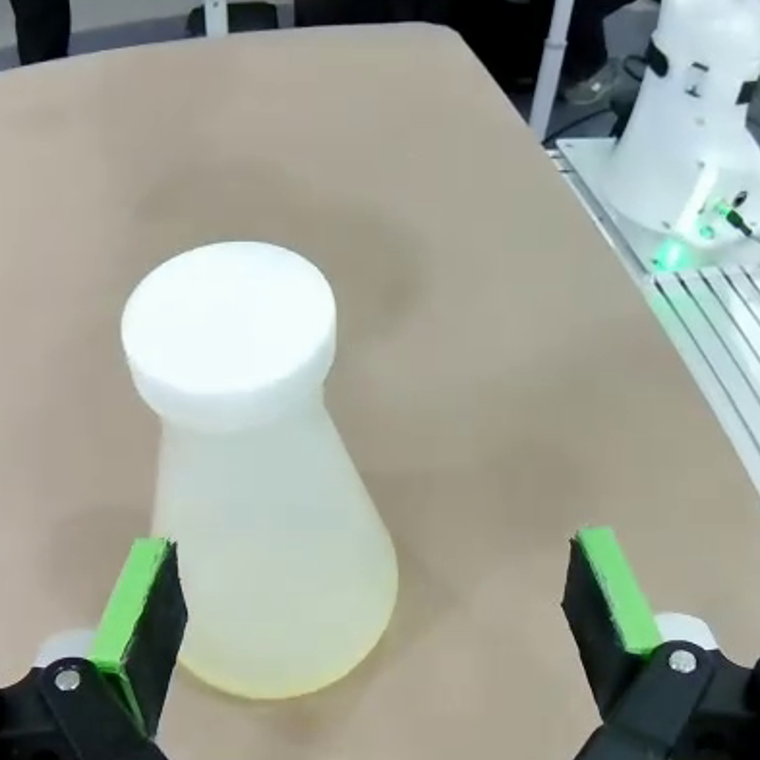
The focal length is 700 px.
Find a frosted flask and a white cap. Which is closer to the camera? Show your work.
Frosted flask: at (287, 557), depth ≈ 19.8 cm
White cap: at (231, 323), depth ≈ 16.1 cm
Comparison: 16.1 < 19.8
Closer: white cap
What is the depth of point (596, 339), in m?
0.401
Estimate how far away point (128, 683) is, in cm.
10.2
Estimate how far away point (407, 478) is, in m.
0.332
